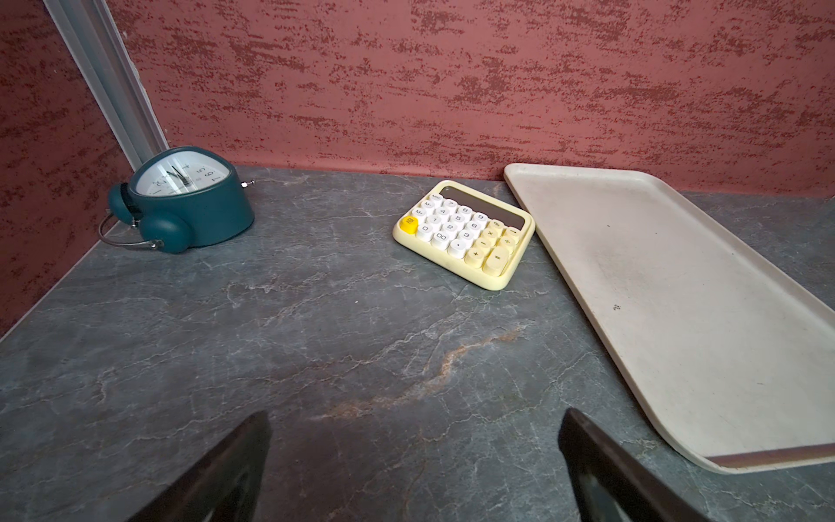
Input: What's the left-right separation from the fingertips to the clock at (189, 199), in cm? Format: JSON Positive means right.
Output: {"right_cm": -18}
Input: By how much should the gripper move forward to bring its tips level with the clock at (189, 199), in cm? Format: JSON
Output: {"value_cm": 18}
